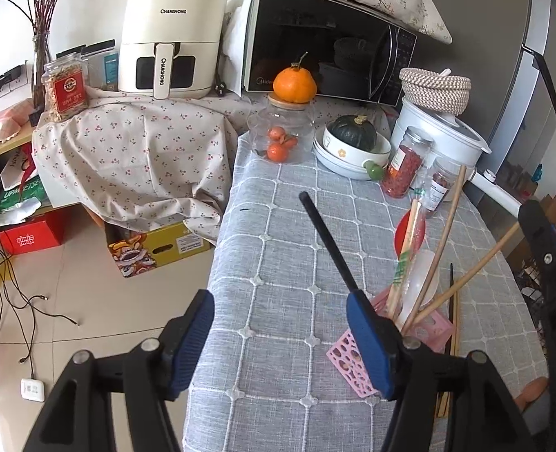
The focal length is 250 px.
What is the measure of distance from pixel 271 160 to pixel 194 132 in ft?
0.567

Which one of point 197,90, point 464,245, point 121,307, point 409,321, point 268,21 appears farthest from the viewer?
point 121,307

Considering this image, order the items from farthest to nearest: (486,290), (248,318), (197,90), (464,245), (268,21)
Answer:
(197,90) > (464,245) > (268,21) > (486,290) > (248,318)

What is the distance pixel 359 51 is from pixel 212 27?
1.118 feet

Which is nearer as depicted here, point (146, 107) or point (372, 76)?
point (146, 107)

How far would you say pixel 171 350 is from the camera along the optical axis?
7.0 centimetres

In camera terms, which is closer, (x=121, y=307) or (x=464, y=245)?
(x=464, y=245)

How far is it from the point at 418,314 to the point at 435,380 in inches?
6.27

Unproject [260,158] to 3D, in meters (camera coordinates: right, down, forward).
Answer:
(-0.035, -0.136, 0.494)

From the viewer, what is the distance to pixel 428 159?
0.425m

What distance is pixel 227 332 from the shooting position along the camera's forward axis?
0.805ft

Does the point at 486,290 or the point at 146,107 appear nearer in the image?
the point at 486,290

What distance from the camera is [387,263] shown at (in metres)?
0.350

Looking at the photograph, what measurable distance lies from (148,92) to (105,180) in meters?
0.210

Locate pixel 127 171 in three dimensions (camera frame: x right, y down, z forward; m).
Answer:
(-0.325, -0.119, 0.464)

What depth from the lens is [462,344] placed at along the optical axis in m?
0.255

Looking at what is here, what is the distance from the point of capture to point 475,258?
1.268 ft

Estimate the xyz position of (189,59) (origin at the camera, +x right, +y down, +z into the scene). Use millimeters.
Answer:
(-183, -346, 416)

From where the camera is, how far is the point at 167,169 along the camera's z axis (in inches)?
20.38

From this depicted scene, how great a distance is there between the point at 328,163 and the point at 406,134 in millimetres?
167

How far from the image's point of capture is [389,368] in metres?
0.065

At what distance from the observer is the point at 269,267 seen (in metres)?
0.315

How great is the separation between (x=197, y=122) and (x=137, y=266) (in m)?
0.395
